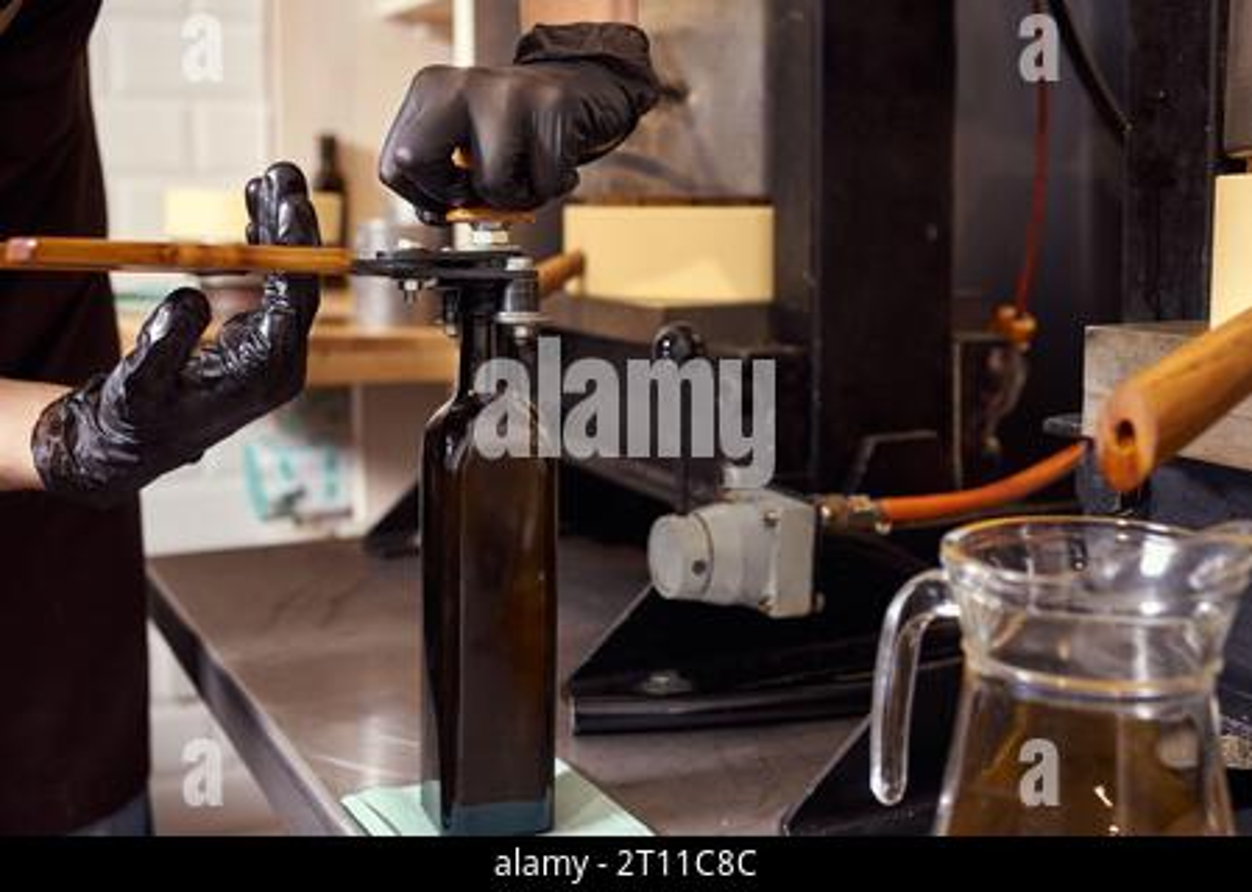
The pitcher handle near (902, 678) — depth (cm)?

Around 96 cm

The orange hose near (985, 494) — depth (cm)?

Around 145 cm

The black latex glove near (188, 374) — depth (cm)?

Around 120 cm

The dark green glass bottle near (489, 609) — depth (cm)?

Around 120 cm

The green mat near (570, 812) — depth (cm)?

Around 126 cm

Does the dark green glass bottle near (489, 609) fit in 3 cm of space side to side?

No

